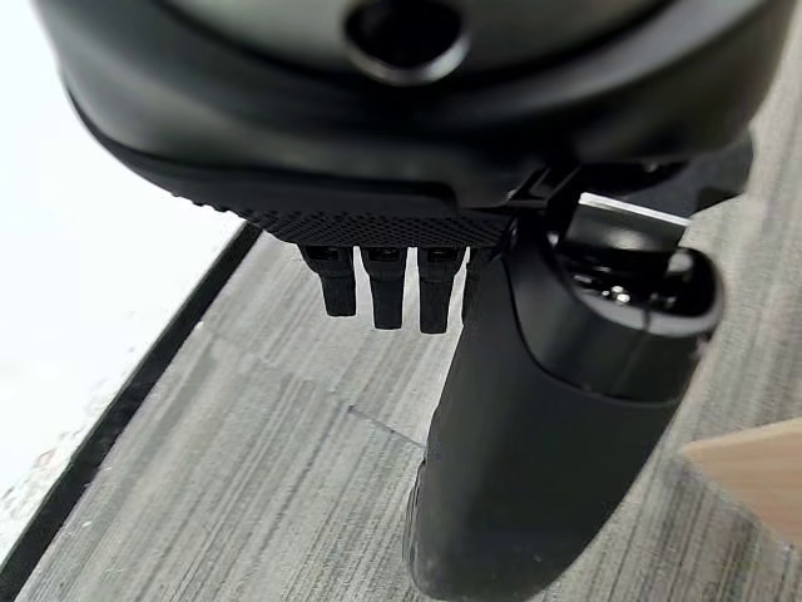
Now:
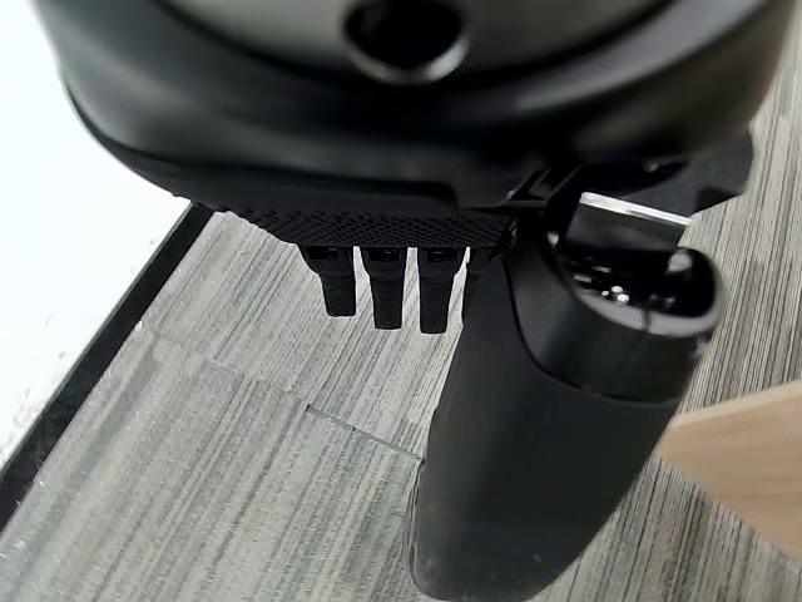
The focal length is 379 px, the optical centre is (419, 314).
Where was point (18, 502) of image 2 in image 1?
[86, 484]
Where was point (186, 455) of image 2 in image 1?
[237, 448]
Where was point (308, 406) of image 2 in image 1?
[350, 408]
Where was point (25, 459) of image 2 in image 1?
[94, 445]
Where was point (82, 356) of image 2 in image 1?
[148, 352]
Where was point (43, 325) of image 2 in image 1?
[116, 323]
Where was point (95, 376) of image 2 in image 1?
[159, 371]
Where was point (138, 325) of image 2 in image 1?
[198, 325]
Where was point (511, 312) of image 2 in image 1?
on the gripper
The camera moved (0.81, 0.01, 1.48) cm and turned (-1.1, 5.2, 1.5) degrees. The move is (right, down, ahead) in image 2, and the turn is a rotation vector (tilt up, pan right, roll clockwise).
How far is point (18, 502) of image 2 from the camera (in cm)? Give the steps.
Match in image 1: (86, 484)
Lens distortion: too large to triangulate
Estimated depth ~ 51.6 cm
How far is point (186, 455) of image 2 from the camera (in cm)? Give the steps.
Match in image 1: (237, 448)
Lens distortion: small
Without the rotation = (237, 448) rotated by (1.1, -5.2, -1.5) degrees = (198, 452)
Disparity in x = 198 - 186 = 12 px
Pixels from centre = 198 - 419 = -221 px
Depth = (focal length * move right - pixels from centre * move ahead) / disparity = (379 * 0.81 - (-221) * 1.48) / 12 = (306.99 - (-327.08)) / 12 = 634.07 / 12 = 52.8 cm
